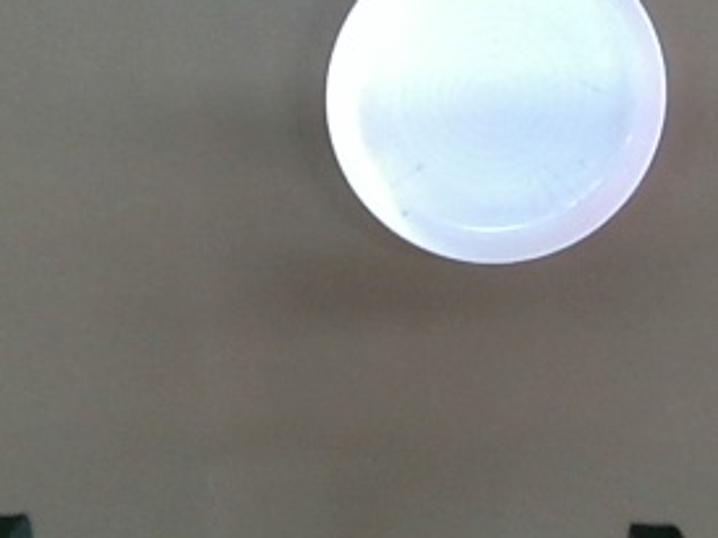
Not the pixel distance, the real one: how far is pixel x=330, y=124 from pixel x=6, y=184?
192 mm
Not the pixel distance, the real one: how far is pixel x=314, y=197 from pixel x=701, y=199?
222 mm
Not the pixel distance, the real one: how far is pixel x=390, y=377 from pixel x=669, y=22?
262 mm
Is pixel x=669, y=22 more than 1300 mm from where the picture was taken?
No
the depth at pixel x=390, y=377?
615 mm
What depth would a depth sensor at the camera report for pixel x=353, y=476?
638 mm
